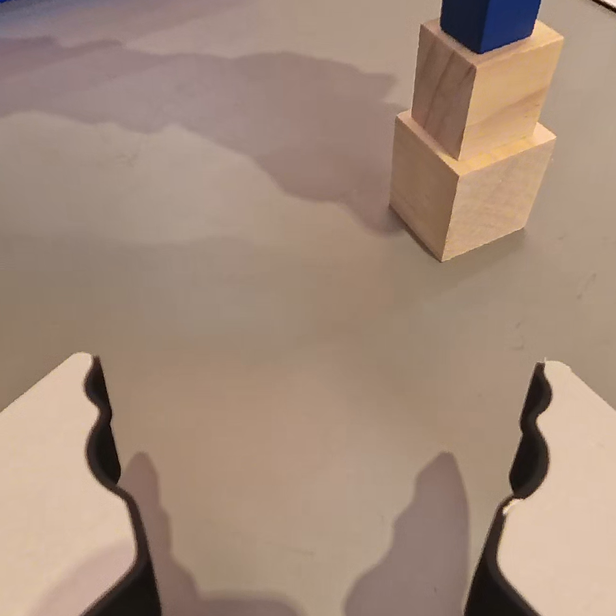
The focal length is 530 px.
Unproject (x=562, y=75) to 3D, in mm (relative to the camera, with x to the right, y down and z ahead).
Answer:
(164, -142, 362)

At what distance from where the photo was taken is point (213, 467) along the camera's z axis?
0.201m

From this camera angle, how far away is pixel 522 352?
0.227 m

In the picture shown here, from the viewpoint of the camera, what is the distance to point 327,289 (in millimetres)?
258

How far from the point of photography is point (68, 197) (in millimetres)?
317

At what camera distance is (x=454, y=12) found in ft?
0.695

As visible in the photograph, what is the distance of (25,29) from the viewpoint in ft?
1.471

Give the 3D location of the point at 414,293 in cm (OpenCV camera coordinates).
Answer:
(5.1, -0.3, 25.4)

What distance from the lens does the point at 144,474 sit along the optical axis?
0.202 metres

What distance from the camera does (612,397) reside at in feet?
0.689

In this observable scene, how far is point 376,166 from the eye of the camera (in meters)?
0.316
